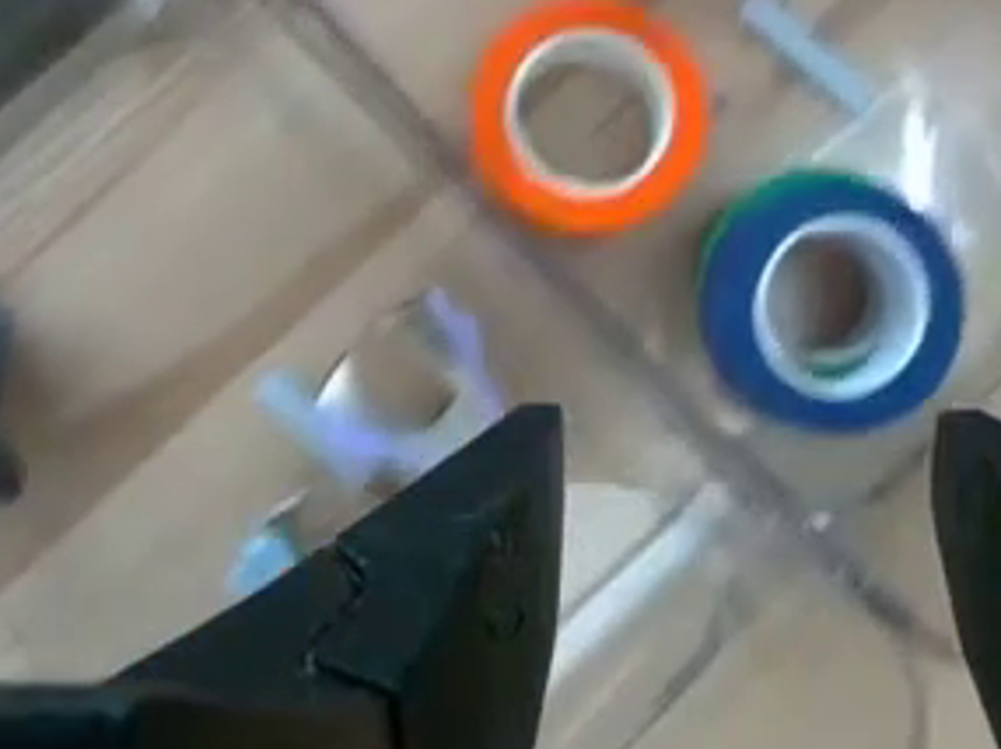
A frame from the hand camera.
the blue roll at (834, 208), width
a: 9cm b: 3cm c: 4cm d: 6cm
=> d
Could you estimate how far the blue roll at (834, 208) is from the camera?
a: 27cm b: 58cm
=> a
